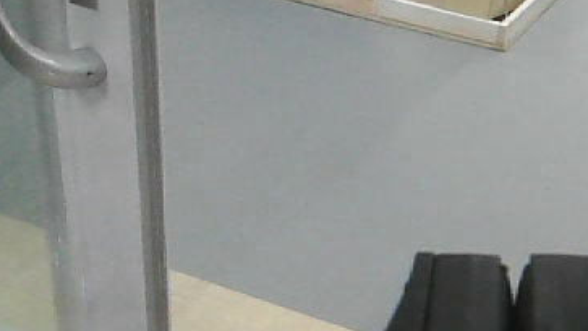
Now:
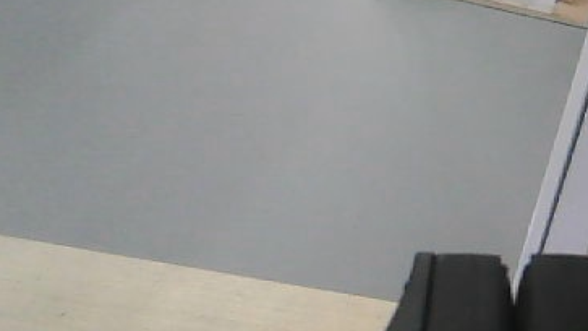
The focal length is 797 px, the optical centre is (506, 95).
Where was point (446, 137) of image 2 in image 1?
out of view
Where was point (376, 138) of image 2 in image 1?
out of view
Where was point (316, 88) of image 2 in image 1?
[582, 191]
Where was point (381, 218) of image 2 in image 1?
out of view
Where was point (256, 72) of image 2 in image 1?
[527, 172]
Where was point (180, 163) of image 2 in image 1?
hidden
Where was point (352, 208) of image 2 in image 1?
out of view
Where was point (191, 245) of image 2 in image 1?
out of view
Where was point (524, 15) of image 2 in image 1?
out of view
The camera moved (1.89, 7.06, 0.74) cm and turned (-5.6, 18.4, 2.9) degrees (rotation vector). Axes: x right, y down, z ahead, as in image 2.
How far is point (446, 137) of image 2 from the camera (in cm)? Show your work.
Same point in image 1: out of view, so can't triangulate
Depth ≈ 197.7 cm
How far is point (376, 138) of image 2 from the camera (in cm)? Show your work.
Same point in image 1: out of view, so can't triangulate
Depth ≈ 189.1 cm
